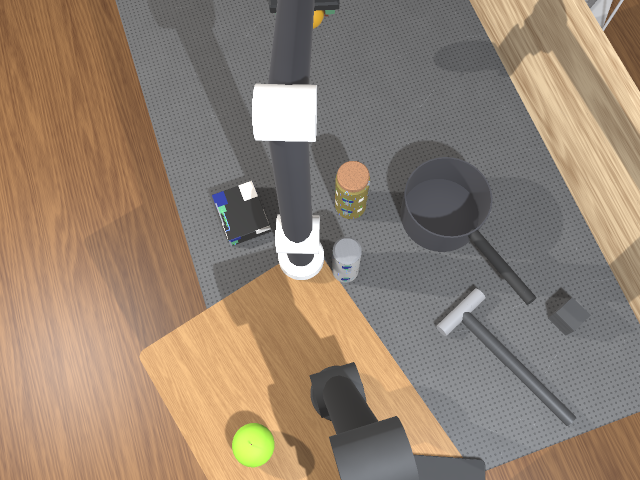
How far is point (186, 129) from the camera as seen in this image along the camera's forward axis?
136.8 centimetres

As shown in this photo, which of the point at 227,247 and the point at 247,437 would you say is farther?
the point at 227,247

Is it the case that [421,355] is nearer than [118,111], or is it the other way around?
[421,355]

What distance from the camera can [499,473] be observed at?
193.2cm

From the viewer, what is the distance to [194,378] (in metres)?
1.191

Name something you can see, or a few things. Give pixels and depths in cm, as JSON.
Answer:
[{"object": "jar", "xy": [352, 189], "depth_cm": 115.4}, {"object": "can", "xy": [346, 259], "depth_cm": 112.5}]

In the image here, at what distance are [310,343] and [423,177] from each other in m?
0.414

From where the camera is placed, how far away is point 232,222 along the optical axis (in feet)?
4.126

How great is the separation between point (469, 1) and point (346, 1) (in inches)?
11.46

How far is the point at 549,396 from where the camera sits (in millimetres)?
1149

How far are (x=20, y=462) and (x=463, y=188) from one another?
1.621 metres

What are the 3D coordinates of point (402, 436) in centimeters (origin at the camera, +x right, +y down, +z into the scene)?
(9.1, 21.6, 68.4)

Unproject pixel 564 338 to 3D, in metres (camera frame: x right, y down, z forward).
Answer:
(0.475, 0.191, 1.209)

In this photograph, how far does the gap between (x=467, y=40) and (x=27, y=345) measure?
66.05 inches

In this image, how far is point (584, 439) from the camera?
1.961 metres

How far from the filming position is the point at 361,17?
146.0 centimetres

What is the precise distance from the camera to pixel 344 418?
813 mm

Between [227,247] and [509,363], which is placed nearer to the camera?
[509,363]
